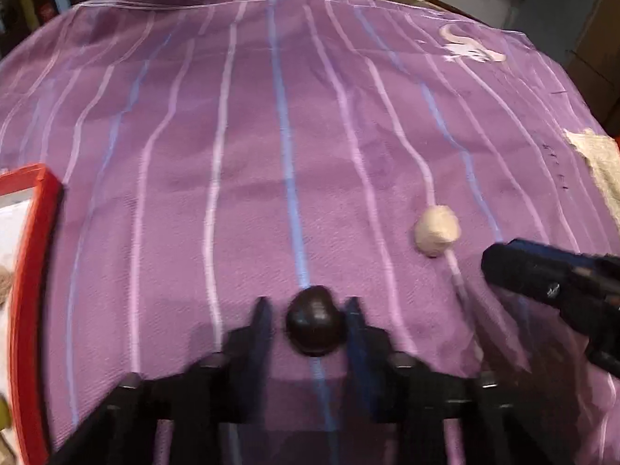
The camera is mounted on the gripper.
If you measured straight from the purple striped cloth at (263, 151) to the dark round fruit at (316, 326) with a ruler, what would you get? 4.2 in
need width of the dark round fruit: 1.0 in
